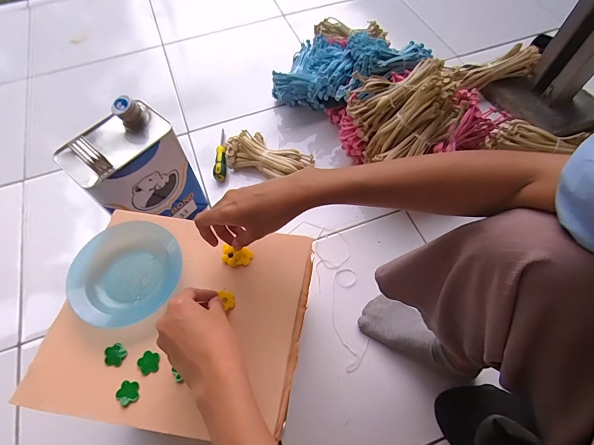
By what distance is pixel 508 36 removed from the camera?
159.3 cm

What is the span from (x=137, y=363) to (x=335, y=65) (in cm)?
69.0

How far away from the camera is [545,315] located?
25.8 cm

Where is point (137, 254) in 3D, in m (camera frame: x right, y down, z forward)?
(-0.201, 0.040, 0.429)

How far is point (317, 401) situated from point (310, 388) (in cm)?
2.3

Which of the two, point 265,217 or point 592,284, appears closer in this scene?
point 592,284

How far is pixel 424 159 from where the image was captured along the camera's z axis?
32.0 centimetres

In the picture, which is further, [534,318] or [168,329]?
[168,329]

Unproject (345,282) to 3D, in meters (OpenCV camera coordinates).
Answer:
(0.094, 0.116, 0.660)

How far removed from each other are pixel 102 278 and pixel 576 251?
1.526ft

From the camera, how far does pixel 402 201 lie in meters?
0.329

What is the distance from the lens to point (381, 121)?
2.215ft

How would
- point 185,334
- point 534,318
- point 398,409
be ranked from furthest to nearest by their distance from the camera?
point 398,409, point 185,334, point 534,318

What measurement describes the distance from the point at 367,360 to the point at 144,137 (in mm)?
528

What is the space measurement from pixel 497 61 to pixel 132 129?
828 millimetres

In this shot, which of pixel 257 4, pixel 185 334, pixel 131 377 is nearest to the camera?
pixel 185 334

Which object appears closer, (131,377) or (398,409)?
(131,377)

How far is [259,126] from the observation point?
91.2 cm

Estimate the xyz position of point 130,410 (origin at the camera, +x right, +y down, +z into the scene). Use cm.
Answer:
(-17.1, 19.3, 34.8)

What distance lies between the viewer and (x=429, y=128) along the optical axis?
642 millimetres

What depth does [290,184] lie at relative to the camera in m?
0.332

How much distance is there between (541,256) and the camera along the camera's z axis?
25.0cm

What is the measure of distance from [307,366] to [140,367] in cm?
29.9
